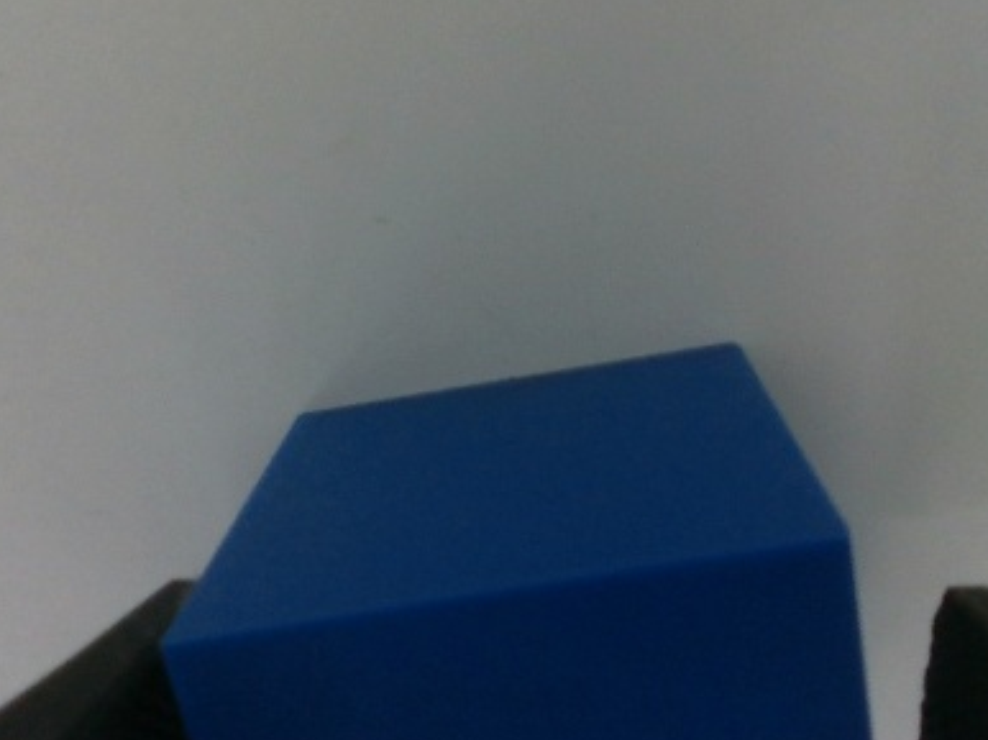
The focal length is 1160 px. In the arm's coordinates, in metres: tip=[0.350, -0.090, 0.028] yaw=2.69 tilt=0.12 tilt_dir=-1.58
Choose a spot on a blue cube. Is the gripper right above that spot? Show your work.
Blue cube: pixel (515, 623)
Where the gripper would land: (584, 664)
Offset right in the picture ≈ -0.006 m
Offset up in the picture ≈ 0.017 m
Picture right, in the arm's axes = (cos(yaw), sin(yaw)) = (cos(2.69), sin(2.69)) = (-0.900, 0.436)
Picture up, in the arm's axes = (-sin(yaw), cos(yaw)) = (-0.436, -0.900)
Move = offset right × picture right + offset up × picture up = -0.006 × (-0.900, 0.436) + 0.017 × (-0.436, -0.900) = (-0.002, -0.018) m
Target = tip + move = (0.350, -0.090) + (-0.002, -0.018) = (0.348, -0.108) m
Distance to move = √((-0.002)² + (-0.018)²) = 0.018 m
Lined up (within 0.02 m)? 0.018 < 0.02, so yes
